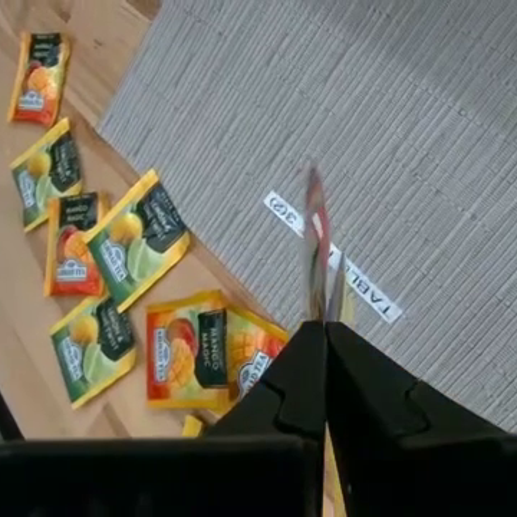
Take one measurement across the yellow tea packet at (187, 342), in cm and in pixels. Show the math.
Real size: about 6.5 cm
Edges: (187, 299), (187, 407)
Size in pixels = 407 - 299 = 108 px
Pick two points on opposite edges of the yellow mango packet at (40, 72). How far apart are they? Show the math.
Real size: about 7.4 cm
Edges: (31, 121), (48, 33)
Size in pixels = sqrt((48 - 31)^2 + (121 - 33)^2) = 90 px
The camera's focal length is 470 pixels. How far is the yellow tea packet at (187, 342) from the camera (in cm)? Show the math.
Distance = focal length * real size / size in pixels = 470 * 6.5 / 108 = 28.3 cm
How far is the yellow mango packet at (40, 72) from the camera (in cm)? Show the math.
Distance = focal length * real size / size in pixels = 470 * 7.4 / 90 = 38.6 cm
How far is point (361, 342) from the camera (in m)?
0.092
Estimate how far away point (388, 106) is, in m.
0.237
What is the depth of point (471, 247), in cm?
21.2
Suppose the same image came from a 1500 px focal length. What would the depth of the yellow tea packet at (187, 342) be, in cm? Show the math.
Distance = focal length * real size / size in pixels = 1500 * 6.5 / 108 = 90.3 cm
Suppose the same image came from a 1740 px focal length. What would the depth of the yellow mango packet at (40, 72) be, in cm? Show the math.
Distance = focal length * real size / size in pixels = 1740 * 7.4 / 90 = 143.1 cm
